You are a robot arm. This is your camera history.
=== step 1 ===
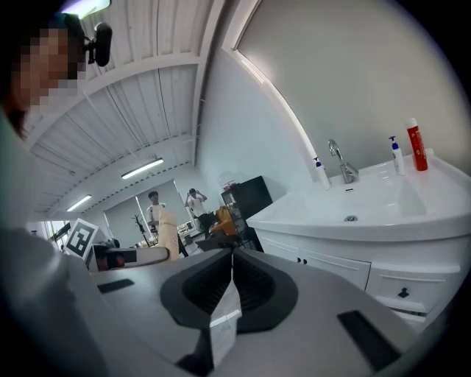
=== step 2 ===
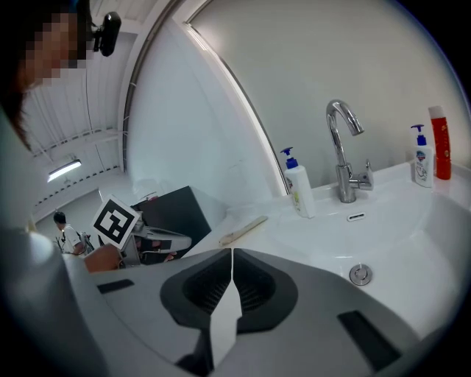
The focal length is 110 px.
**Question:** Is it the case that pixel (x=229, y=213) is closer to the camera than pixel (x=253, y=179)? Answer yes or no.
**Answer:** No.

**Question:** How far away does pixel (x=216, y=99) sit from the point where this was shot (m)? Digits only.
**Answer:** 0.41

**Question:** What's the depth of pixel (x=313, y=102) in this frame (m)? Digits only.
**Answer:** 0.34

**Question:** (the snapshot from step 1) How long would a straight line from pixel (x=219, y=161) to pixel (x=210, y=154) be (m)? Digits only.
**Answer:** 0.46

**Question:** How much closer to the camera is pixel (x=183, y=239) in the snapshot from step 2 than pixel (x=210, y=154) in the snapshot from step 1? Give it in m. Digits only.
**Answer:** 2.21

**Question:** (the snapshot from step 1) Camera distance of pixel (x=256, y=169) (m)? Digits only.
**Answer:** 1.26

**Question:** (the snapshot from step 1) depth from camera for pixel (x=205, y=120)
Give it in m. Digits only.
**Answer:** 2.01

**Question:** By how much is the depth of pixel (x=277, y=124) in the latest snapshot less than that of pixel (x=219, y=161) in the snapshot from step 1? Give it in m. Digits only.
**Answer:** 1.66

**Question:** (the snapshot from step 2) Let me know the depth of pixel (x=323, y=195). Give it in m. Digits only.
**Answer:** 0.31

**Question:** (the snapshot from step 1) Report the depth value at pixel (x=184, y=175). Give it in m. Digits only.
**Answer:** 3.87

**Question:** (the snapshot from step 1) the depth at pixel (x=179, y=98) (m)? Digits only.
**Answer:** 1.59

